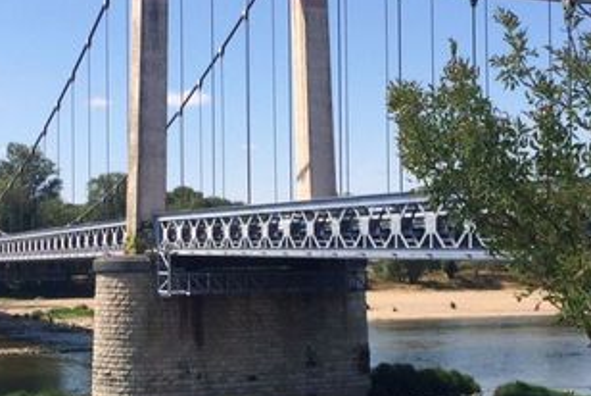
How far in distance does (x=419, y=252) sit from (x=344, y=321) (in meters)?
12.7

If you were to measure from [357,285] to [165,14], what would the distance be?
971 cm

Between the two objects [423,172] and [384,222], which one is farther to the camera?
[384,222]

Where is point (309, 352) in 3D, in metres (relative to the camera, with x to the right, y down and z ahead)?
(0.39, 4.27, 31.61)

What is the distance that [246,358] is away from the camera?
30738 millimetres

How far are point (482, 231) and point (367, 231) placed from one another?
44.0 ft

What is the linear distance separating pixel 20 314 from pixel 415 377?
48770mm

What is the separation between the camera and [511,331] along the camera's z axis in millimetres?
62346

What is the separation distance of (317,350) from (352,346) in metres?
1.08

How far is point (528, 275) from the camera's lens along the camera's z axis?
8560 mm

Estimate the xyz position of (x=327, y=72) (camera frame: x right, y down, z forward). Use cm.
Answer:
(94, -374, 3374)

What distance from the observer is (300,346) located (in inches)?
1241

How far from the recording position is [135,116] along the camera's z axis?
1272 inches

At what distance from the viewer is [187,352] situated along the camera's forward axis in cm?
3019

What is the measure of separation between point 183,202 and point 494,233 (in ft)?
225

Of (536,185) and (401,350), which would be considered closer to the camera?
(536,185)

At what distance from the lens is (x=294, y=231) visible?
87.7 feet

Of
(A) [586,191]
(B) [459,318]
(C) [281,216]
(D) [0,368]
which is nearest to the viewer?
(A) [586,191]

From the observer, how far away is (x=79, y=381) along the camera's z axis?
40.6 metres

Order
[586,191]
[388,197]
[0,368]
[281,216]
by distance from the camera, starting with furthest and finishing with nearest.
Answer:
[0,368]
[281,216]
[388,197]
[586,191]

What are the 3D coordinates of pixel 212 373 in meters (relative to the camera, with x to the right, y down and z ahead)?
(-2.22, 4.66, 30.29)

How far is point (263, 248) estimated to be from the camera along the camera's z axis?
2633 cm

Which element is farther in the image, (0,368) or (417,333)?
(417,333)
